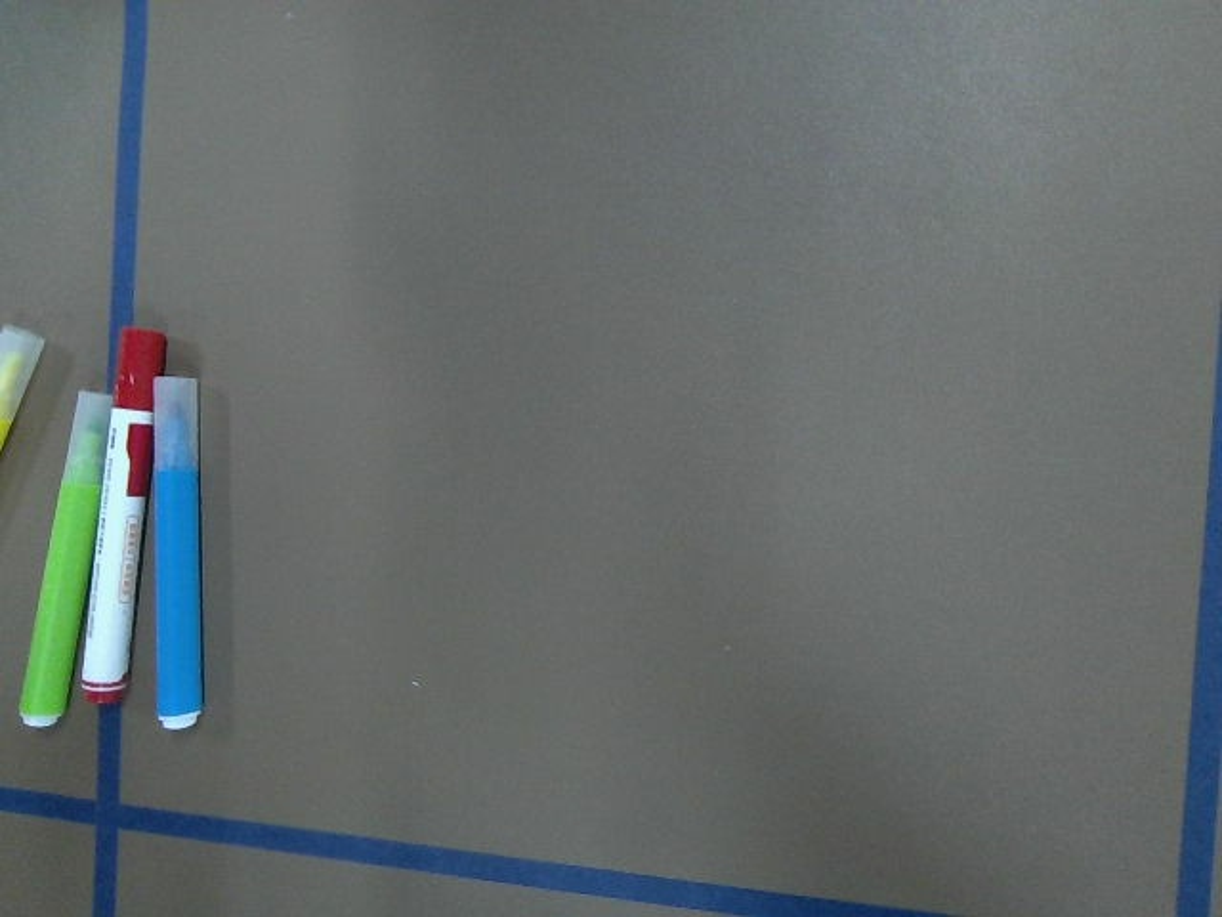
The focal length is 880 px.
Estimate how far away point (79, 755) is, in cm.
35.2
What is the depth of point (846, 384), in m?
0.30
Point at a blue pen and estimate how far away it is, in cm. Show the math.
Position in the image: (176, 396)
Opposite edges: (174, 377), (180, 728)
Span in pixels = sqrt((180 - 174)^2 + (728 - 377)^2) = 351 px
Physical span ≈ 13.3 cm
Depth = focal length * physical span / span in pixels = 880 * 13.3 / 351 = 33.3 cm
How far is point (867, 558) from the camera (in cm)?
30.1
